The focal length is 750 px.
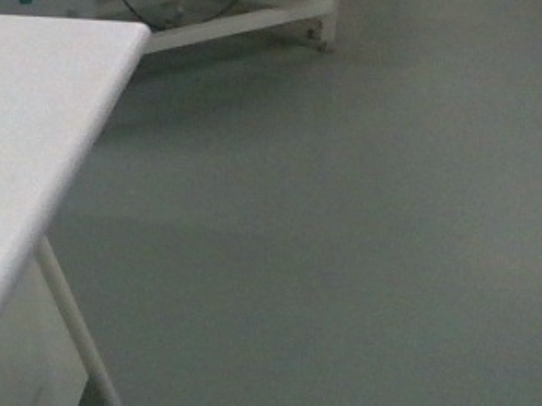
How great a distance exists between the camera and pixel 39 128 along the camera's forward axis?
56.1 centimetres

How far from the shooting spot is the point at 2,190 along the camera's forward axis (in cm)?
49.5

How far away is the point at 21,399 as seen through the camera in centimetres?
74.6

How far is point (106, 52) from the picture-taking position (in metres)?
0.672

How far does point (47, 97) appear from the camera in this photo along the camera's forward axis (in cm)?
60.0

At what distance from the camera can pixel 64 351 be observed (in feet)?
2.772

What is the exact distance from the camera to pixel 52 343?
2.687 feet

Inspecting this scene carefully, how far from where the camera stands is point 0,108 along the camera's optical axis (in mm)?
583

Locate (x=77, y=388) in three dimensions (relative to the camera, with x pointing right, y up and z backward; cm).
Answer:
(-22.4, -21.3, -86.5)

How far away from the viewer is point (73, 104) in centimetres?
59.3
